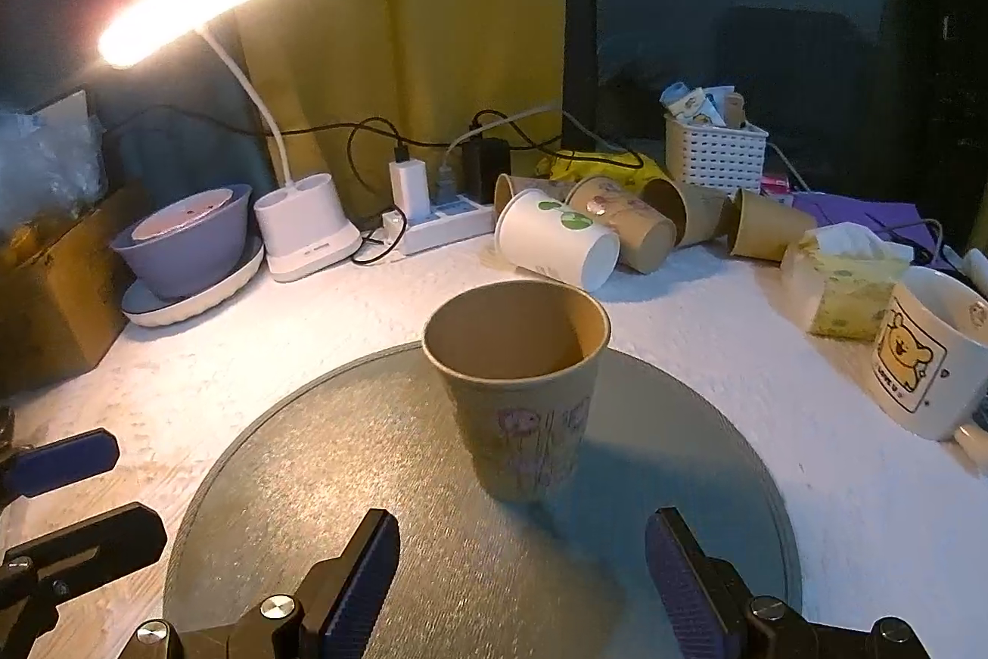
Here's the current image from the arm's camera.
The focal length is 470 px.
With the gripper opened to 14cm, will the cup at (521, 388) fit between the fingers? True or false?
true
